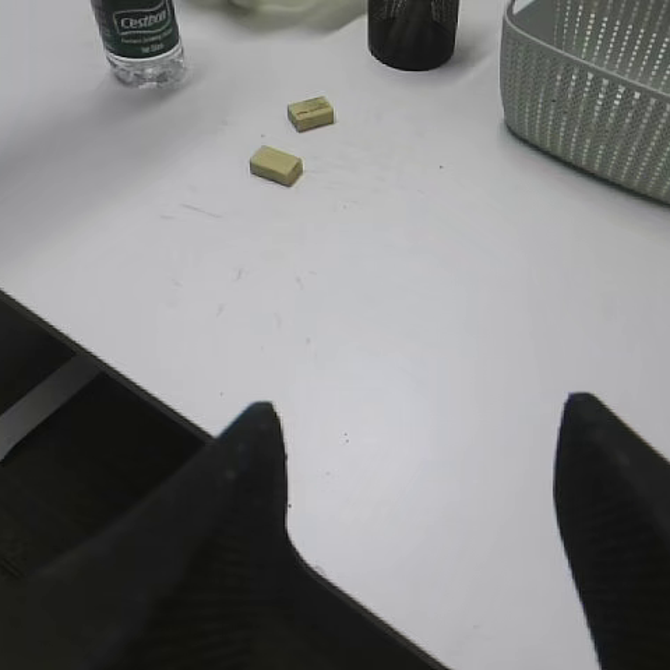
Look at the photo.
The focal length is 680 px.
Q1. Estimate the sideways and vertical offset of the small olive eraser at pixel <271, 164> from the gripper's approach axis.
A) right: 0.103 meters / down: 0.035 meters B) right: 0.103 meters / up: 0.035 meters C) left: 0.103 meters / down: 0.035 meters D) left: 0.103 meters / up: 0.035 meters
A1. C)

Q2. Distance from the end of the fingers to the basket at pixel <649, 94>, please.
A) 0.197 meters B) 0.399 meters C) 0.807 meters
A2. B)

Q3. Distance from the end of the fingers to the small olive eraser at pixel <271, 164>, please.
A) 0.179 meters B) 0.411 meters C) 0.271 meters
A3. B)

